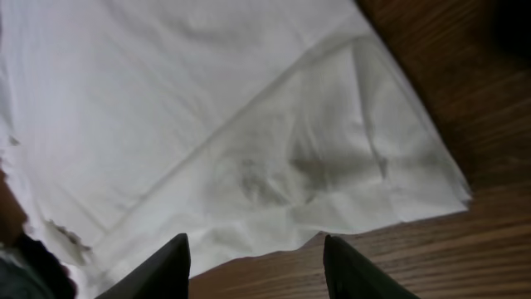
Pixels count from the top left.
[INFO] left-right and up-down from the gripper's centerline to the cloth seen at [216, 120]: 3.1cm to the left; 1.4cm up.
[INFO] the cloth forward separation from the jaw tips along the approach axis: 9.8cm.
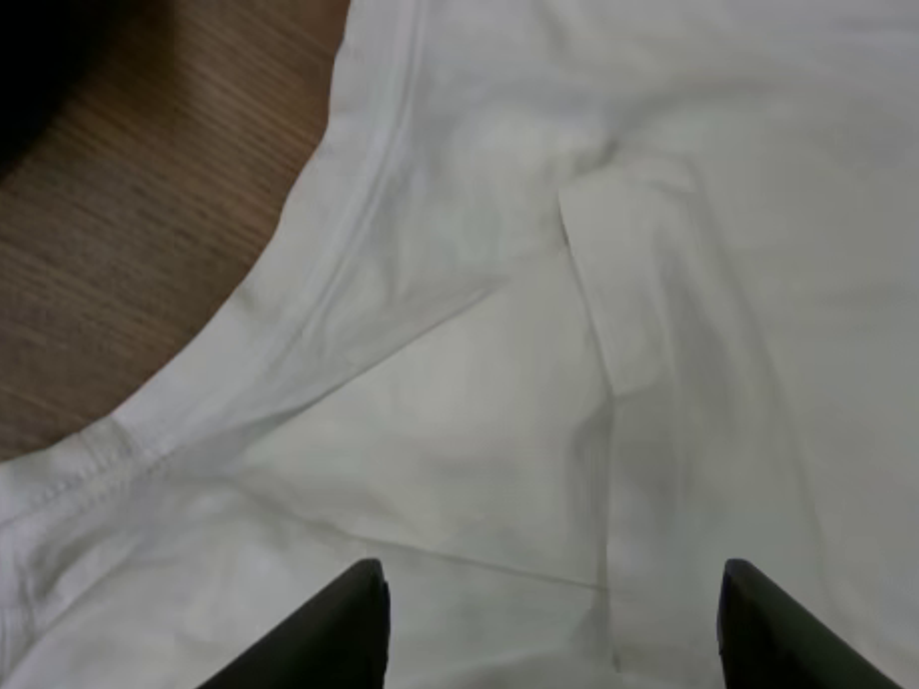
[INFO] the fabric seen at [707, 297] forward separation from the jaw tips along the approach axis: 13.7cm.
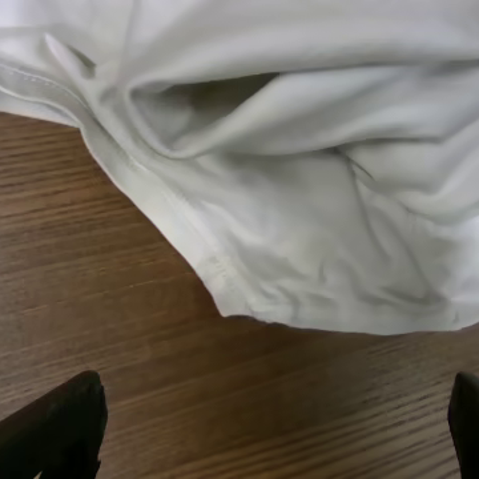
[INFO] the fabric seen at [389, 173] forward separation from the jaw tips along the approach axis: 14.1cm.
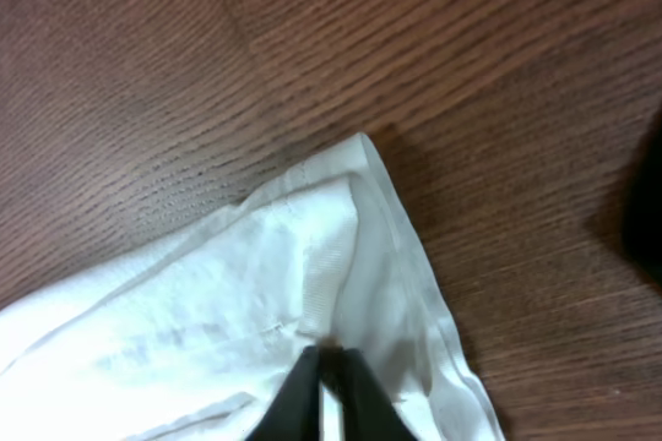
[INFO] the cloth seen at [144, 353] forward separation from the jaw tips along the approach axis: 4.2cm.
